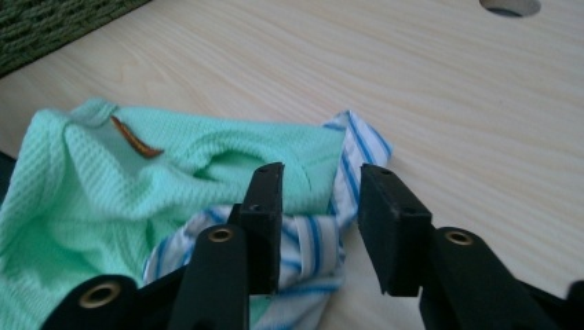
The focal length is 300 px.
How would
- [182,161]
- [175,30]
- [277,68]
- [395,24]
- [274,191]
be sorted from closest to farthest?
[274,191] → [182,161] → [277,68] → [395,24] → [175,30]

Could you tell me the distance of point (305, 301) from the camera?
131 millimetres

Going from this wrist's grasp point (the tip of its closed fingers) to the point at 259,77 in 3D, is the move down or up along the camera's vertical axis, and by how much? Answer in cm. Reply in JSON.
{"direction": "up", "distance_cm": 7.5}

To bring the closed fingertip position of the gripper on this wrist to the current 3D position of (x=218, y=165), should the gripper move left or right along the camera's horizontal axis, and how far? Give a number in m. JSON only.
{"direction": "left", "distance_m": 0.052}

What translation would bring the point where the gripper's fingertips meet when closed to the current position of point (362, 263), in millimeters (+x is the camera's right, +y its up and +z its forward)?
(28, -44, 40)

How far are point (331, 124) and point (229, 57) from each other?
0.401 ft

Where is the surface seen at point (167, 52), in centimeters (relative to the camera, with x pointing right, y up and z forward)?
(-11.0, 9.9, 26.3)

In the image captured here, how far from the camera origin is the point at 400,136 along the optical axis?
0.19 m

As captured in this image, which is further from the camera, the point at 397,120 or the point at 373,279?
the point at 397,120

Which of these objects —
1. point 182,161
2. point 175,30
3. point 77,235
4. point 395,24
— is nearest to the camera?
point 77,235

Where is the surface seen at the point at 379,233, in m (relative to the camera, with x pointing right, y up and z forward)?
(0.024, -0.018, 0.081)

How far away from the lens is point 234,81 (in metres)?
0.23

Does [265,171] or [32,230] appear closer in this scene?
[265,171]

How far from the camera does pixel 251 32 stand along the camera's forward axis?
270 mm

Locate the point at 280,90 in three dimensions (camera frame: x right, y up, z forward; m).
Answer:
(-0.008, 0.056, 0.225)

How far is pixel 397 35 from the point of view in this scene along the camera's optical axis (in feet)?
0.82

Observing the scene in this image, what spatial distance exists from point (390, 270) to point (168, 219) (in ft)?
0.38

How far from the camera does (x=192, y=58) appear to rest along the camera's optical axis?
0.837 feet

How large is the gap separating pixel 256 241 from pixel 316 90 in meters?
0.17

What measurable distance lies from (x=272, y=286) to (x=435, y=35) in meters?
0.25

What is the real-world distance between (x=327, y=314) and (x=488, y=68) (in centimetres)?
21.0

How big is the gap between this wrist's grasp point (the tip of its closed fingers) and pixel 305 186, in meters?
0.04

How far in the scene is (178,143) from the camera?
0.18 m

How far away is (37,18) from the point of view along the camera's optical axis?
25.7 centimetres

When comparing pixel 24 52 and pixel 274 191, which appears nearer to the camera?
pixel 274 191

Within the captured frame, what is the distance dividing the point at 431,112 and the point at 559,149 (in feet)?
0.25

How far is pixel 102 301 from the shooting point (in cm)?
5.2
